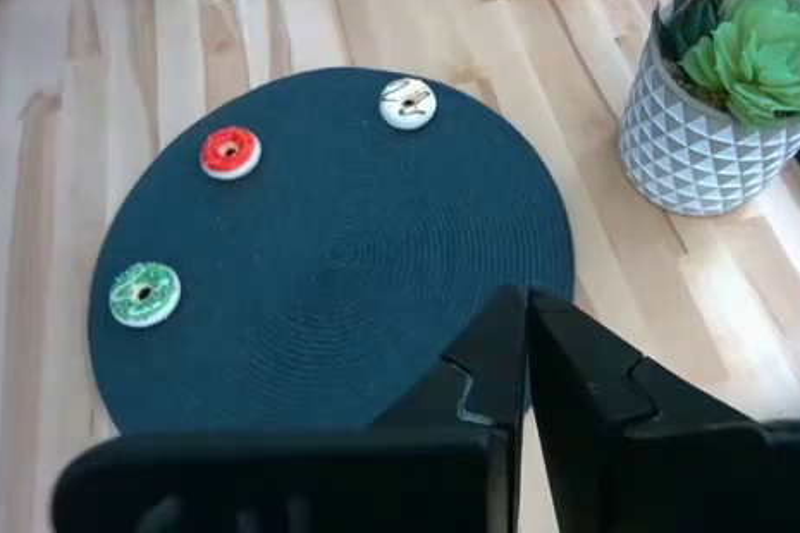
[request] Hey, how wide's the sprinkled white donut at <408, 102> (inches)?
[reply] 1.9 in
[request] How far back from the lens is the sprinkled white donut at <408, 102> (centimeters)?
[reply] 49.2 cm
